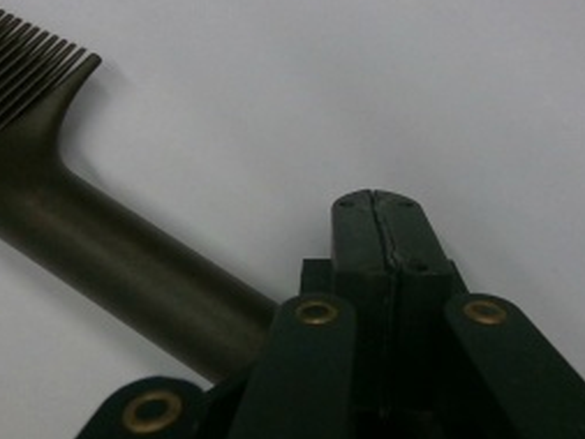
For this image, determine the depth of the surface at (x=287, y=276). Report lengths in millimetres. 110 mm
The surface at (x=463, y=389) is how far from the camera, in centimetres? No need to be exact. 7 cm
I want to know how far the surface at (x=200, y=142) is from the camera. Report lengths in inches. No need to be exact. 5 in
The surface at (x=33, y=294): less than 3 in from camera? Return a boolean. false
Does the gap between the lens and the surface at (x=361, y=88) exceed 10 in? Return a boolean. false
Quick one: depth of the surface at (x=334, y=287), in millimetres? 79 mm
